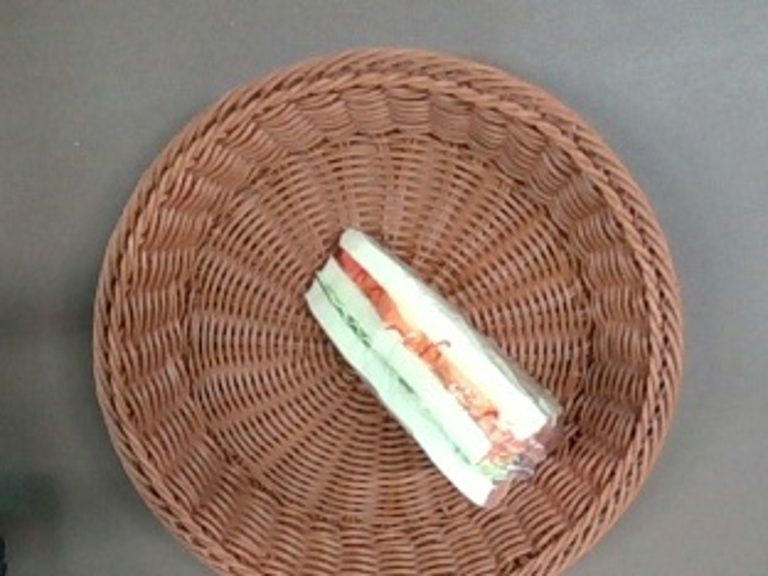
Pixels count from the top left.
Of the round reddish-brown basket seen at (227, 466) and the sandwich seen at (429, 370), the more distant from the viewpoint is the round reddish-brown basket.
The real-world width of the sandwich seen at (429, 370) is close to 0.055 meters.
